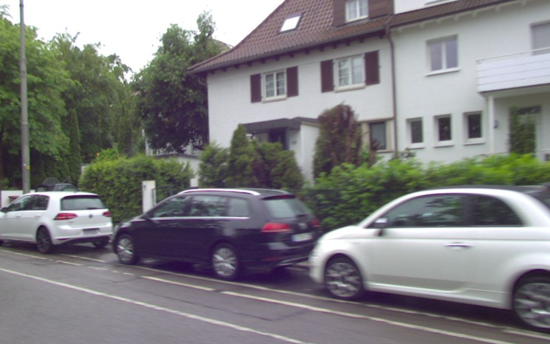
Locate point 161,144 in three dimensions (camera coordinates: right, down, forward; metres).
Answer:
(-7.32, -1.74, 30.38)

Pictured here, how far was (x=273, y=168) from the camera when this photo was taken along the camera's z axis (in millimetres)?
13566

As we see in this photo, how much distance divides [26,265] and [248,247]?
21.6 ft

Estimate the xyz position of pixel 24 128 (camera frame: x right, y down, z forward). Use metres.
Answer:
(-12.98, -2.21, 23.78)

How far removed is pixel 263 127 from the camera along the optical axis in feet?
62.6

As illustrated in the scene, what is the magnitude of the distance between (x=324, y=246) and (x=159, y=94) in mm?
22810

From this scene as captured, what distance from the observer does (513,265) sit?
538cm

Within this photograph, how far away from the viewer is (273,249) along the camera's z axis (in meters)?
7.39

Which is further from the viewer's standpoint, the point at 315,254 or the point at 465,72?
the point at 465,72

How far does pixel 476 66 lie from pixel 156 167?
1167 cm

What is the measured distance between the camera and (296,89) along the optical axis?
71.0ft

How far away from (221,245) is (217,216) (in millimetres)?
504

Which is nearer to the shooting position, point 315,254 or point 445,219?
point 445,219

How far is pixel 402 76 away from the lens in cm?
1921

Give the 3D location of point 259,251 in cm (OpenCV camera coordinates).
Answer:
(-25, 120, 744)

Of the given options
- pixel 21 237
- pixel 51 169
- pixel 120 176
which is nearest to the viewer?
pixel 21 237

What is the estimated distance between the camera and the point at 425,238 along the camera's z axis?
235 inches

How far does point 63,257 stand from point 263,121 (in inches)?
521

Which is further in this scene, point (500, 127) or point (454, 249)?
point (500, 127)

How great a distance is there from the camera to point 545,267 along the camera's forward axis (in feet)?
16.9

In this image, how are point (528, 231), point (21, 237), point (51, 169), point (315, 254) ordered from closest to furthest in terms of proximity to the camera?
point (528, 231), point (315, 254), point (21, 237), point (51, 169)

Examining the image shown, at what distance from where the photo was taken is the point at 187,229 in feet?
27.2

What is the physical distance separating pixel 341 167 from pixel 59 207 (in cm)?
737
